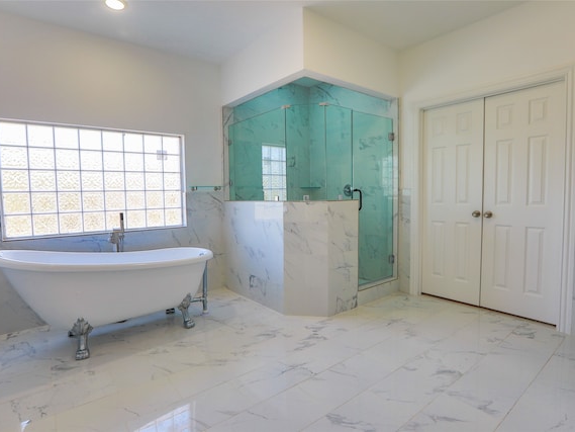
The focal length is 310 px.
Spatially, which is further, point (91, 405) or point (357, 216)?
point (357, 216)

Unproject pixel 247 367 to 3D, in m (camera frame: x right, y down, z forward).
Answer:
(-0.26, 0.96, 1.98)

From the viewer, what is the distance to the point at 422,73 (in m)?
3.24

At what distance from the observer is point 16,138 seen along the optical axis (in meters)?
2.58

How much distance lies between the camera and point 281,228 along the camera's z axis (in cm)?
290

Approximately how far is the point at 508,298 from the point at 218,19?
353 cm

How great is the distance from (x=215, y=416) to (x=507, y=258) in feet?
8.89

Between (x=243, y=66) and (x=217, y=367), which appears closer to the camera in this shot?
(x=217, y=367)

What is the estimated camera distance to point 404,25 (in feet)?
9.48

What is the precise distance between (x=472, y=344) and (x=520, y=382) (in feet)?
1.53

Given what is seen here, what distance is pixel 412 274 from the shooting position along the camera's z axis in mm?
3441

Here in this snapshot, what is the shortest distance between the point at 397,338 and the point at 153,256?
223 cm

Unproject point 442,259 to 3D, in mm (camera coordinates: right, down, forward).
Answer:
(1586, 447, 3282)

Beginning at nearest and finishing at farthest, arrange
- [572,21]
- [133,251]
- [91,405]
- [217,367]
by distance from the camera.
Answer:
[91,405] < [217,367] < [572,21] < [133,251]

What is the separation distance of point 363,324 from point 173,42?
10.4ft

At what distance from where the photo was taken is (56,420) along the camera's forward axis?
1.50 meters

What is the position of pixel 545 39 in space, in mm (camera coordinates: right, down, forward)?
(1977, -1351, 2478)

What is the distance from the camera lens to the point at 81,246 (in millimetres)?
2834

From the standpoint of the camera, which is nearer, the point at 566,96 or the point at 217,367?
the point at 217,367

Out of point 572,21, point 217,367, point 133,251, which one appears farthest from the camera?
point 133,251

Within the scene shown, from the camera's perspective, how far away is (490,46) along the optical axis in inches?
109

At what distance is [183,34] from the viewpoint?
9.56ft

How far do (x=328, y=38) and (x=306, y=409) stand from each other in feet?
9.16
